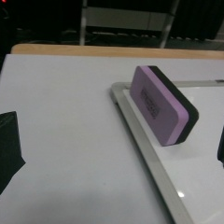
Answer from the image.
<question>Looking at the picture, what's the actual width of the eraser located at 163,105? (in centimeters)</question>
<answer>5.5</answer>
